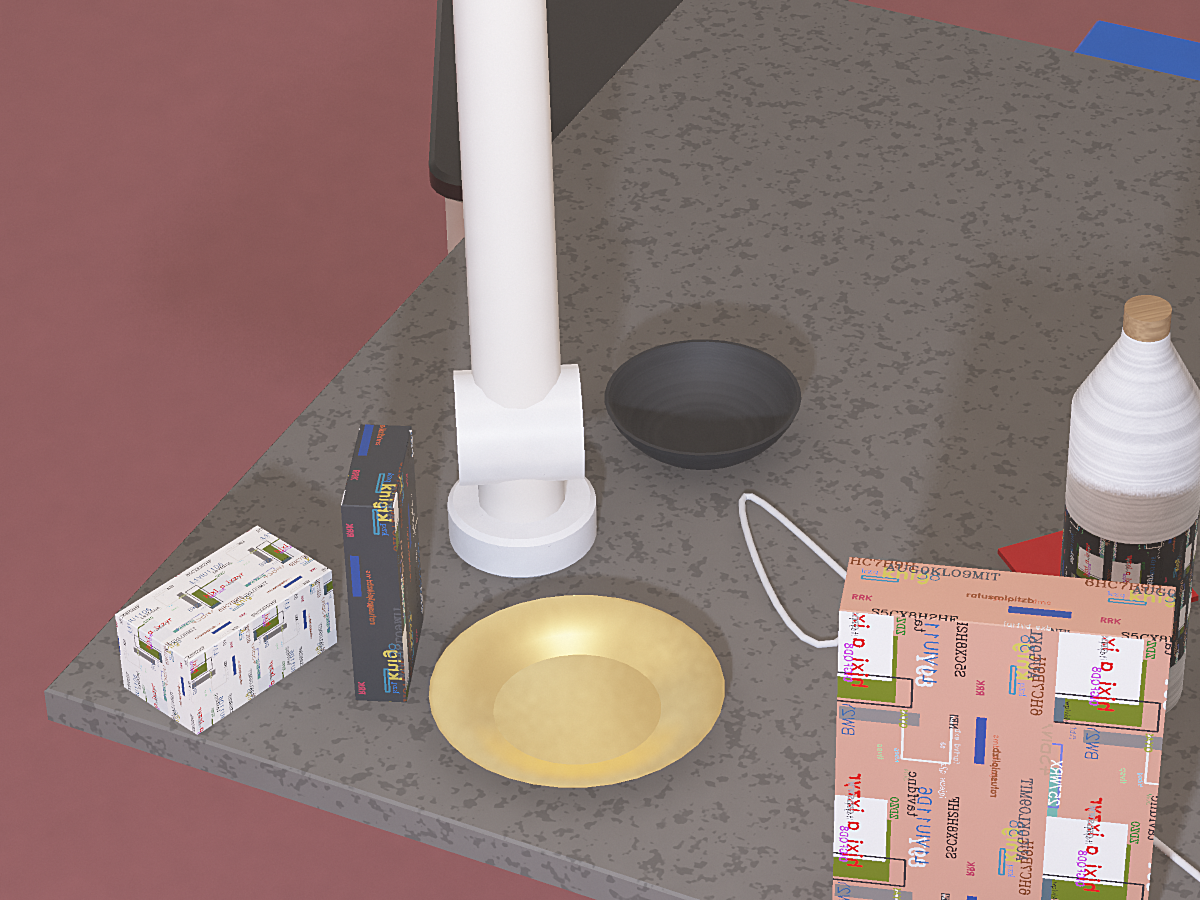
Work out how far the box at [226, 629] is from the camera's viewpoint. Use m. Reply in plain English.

It's 2.56 meters away.

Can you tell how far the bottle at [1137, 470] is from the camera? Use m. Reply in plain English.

Maybe 2.43 meters.

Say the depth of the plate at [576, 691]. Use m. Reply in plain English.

Estimated at 2.59 meters.

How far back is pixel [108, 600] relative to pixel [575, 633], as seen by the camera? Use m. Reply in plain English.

My estimate is 1.36 meters.

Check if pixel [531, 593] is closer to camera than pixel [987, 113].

Yep.

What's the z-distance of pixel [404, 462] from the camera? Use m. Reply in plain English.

Around 2.54 meters.

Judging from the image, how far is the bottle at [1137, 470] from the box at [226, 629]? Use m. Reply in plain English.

Approximately 0.62 meters.

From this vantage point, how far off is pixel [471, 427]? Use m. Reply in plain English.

2.64 meters.

